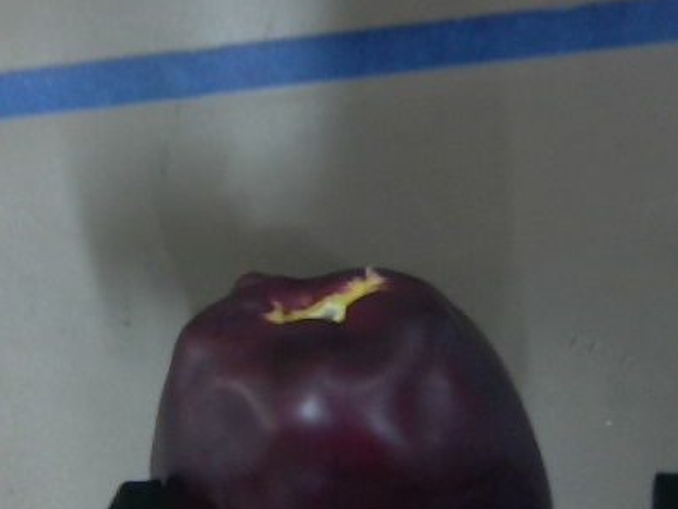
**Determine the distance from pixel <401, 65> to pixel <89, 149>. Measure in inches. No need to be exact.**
They're about 3 inches apart.

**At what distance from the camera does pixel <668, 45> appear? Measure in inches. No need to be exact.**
That's 6 inches.

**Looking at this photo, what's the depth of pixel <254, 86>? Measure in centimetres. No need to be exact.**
Roughly 16 centimetres.

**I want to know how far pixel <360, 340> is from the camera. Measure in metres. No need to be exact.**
I'd say 0.15 metres.

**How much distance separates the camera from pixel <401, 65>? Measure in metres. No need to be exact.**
The camera is 0.16 metres from pixel <401, 65>.

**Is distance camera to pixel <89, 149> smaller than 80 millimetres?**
no

